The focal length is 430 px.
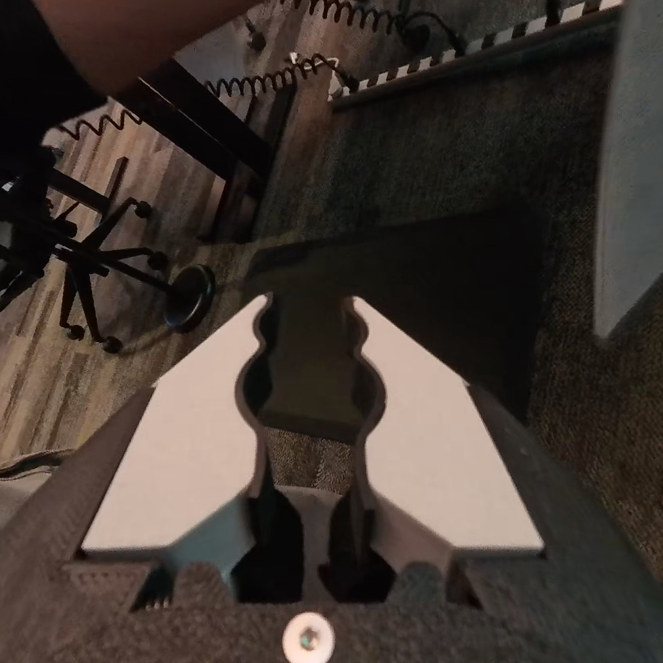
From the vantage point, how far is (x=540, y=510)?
0.069 meters

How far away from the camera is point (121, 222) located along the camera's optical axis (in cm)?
204.7

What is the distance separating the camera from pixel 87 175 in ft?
8.490

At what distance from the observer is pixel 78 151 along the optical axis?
112.98 inches

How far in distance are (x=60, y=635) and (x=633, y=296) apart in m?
0.572

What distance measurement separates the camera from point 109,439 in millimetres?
79

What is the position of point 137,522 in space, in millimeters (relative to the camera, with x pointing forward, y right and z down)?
(65, -30, 30)

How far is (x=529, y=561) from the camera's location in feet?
0.203

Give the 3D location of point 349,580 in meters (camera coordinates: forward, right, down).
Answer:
(0.341, 0.013, 0.203)

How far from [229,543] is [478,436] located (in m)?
0.049

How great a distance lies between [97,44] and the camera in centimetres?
26.9

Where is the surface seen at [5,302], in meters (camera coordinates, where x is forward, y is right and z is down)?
(1.547, -1.212, -0.102)

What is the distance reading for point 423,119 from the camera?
107.0 cm

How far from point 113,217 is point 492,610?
2.024 metres

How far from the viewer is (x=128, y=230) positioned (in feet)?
6.453
